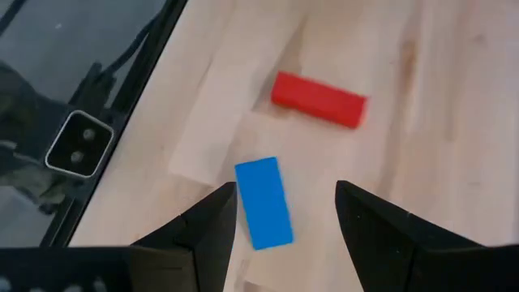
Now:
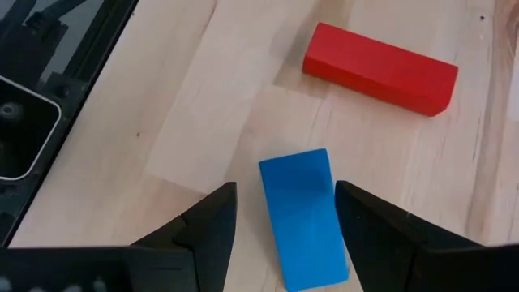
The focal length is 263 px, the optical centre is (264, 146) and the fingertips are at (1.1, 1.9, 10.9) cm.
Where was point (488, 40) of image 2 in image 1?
[394, 77]
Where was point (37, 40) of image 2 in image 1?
[100, 90]
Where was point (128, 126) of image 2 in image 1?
[156, 141]
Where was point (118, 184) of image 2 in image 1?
[150, 180]
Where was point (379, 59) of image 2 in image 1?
[318, 94]
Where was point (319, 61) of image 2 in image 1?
[281, 96]
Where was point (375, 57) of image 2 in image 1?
[316, 93]
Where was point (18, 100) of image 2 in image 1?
[92, 127]
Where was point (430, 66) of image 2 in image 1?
[350, 98]
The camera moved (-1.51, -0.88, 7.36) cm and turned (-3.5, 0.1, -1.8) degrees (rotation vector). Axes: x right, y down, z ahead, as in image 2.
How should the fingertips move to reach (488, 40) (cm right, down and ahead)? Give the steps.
Same point in image 1: (394, 77)
Lens distortion: small
With the camera's turn undone = (394, 77) rotated by (3.5, -0.1, 1.8) degrees = (398, 64)
Shift in x = 398 - 488 = -90 px
Pixels from centre = 398 - 264 = 134 px
Depth = (focal length * move right - pixels from centre * move ahead) / shift = (263 * (-1.51) - 134 * 7.36) / (-90) = (-397.13 - 986.24) / (-90) = -1383.37 / (-90) = 15.4 cm
Right of the camera ≈ 13.3 cm
Down from the camera ≈ -6.3 cm
Offset = (right, down, depth) - fingertips = (13.3, -6.3, 15.4) - (1.1, 1.9, 10.9) = (12.2, -8.2, 4.5) cm
Between the fingers? no
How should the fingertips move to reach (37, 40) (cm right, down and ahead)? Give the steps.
Same point in image 1: (100, 90)
Lens distortion: small
With the camera's turn undone = (100, 90) rotated by (3.5, -0.1, 1.8) degrees = (99, 68)
Shift in x = 99 - 37 = 62 px
Pixels from centre = 99 - 264 = -165 px
Depth = (focal length * move right - pixels from centre * move ahead) / shift = (263 * (-1.51) - (-165) * 7.36) / 62 = (-397.13 - (-1214.4)) / 62 = 817.27 / 62 = 13.2 cm
Right of the camera ≈ -11.6 cm
Down from the camera ≈ -5.3 cm
Offset = (right, down, depth) - fingertips = (-11.6, -5.3, 13.2) - (1.1, 1.9, 10.9) = (-12.7, -7.2, 2.3) cm
Between the fingers? no
